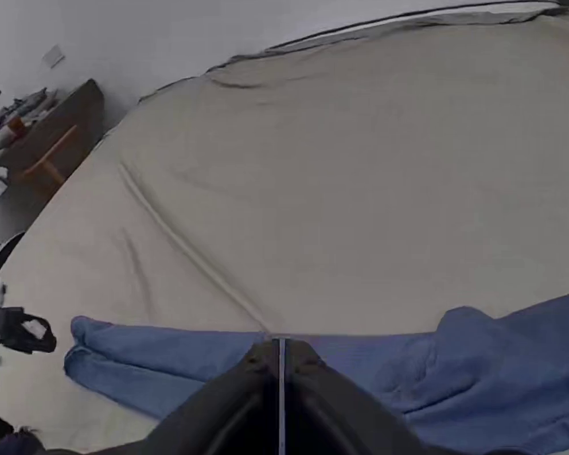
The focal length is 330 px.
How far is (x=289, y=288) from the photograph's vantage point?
0.402 m

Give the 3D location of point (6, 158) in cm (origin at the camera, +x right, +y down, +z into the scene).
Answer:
(-136.1, -31.6, 119.2)

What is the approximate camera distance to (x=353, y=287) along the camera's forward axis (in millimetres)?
369

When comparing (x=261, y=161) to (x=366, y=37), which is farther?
(x=366, y=37)

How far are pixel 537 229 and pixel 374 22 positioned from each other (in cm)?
109.8

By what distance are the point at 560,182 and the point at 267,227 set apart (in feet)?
1.420

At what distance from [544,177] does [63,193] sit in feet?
4.501

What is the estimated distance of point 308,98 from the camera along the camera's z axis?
75.4 cm

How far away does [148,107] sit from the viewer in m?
1.326

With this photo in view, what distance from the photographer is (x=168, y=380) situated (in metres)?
0.351

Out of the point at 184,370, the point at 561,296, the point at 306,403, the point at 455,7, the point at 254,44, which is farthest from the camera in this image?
the point at 254,44

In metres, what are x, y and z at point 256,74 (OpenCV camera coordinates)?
(-0.096, -0.526, 1.043)

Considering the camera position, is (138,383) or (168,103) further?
(168,103)

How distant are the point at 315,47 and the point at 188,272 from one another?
36.83 inches

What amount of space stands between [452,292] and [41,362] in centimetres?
66.8

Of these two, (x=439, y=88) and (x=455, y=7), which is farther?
(x=455, y=7)

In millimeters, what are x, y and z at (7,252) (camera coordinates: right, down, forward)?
(-1570, 165, 1413)

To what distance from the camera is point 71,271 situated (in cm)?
62.7

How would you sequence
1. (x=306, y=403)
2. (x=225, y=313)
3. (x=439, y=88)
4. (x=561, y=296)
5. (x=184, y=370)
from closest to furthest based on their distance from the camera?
(x=306, y=403) → (x=561, y=296) → (x=184, y=370) → (x=225, y=313) → (x=439, y=88)

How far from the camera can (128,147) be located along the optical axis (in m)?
1.036

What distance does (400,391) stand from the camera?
0.790 feet

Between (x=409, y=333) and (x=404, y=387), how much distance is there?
7.5 centimetres

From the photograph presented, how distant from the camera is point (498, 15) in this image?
0.736 m
